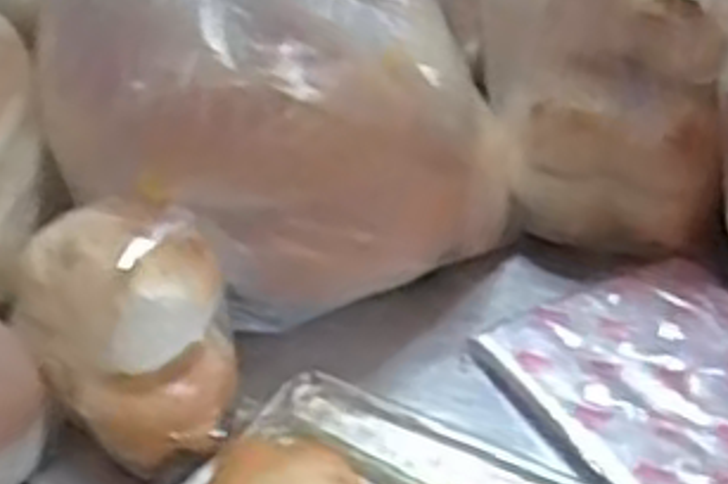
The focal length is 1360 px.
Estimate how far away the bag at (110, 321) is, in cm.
67.8
